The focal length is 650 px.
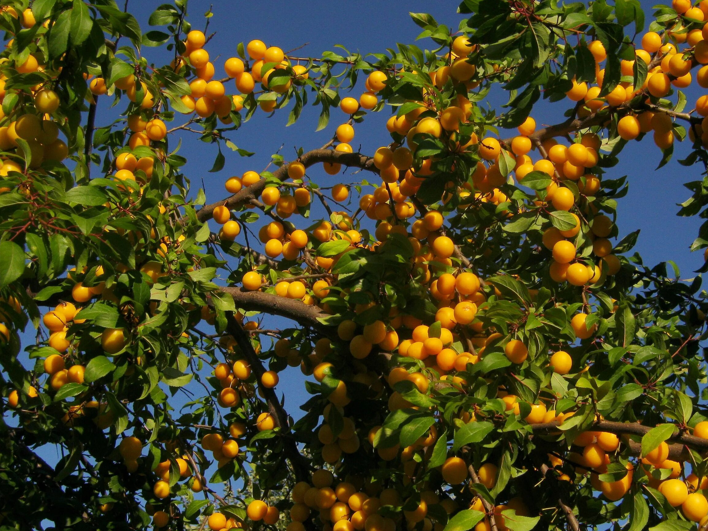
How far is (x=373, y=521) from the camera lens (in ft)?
9.13

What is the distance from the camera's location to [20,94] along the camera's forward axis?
245 centimetres

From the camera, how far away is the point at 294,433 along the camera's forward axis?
10.7 feet

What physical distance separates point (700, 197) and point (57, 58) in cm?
302

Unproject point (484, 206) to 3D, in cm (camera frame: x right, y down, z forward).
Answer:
(62, -28, 307)

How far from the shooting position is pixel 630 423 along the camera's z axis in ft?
7.17

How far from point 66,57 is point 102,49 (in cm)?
15

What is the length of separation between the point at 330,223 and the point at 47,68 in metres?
1.80

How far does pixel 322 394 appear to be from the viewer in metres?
3.10

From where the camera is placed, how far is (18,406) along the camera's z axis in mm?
3328

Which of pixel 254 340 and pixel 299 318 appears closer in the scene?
pixel 299 318

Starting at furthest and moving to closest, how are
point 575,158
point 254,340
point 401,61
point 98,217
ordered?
1. point 254,340
2. point 401,61
3. point 575,158
4. point 98,217

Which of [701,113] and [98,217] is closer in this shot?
[98,217]

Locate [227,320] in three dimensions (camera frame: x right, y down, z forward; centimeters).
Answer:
(-64, 28, 338)

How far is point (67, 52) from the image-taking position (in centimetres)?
243

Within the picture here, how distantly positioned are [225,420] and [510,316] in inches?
81.8

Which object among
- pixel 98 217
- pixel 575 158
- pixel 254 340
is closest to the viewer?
pixel 98 217

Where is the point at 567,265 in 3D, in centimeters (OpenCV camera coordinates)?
(89, 0, 267)

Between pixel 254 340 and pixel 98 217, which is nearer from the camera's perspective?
pixel 98 217

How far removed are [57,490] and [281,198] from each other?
1897mm

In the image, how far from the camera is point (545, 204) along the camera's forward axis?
2661 millimetres

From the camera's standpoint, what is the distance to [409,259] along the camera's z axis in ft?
9.56

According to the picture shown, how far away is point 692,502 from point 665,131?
4.94ft
